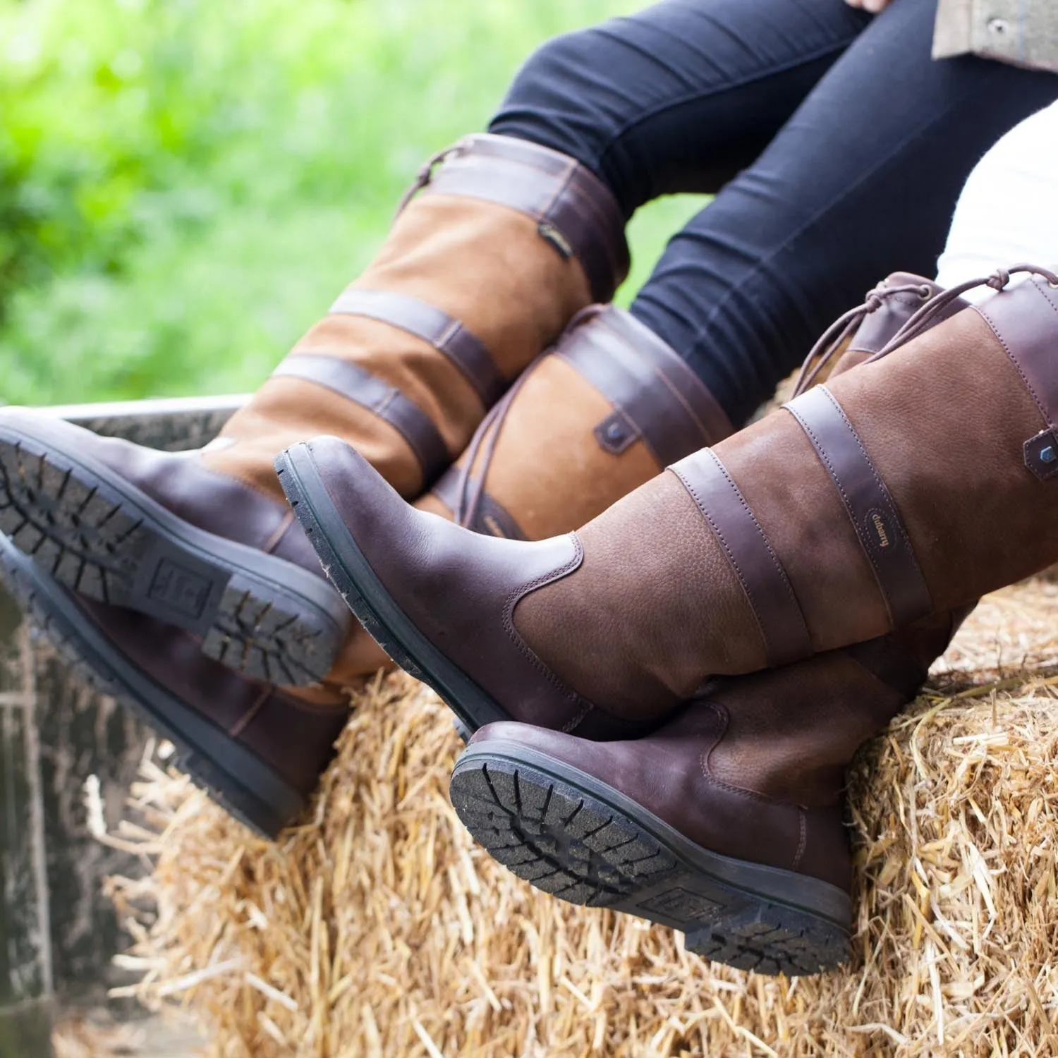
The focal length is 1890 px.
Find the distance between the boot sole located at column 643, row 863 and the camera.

42.4 in

